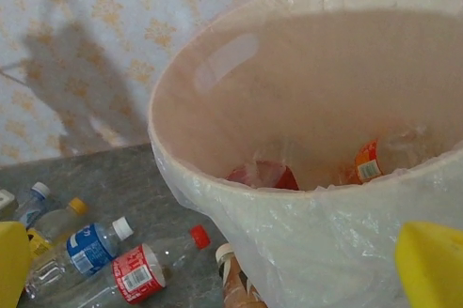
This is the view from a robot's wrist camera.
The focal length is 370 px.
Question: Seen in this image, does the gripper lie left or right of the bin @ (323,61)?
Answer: Left

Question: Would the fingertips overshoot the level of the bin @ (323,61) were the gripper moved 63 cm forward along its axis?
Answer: Yes

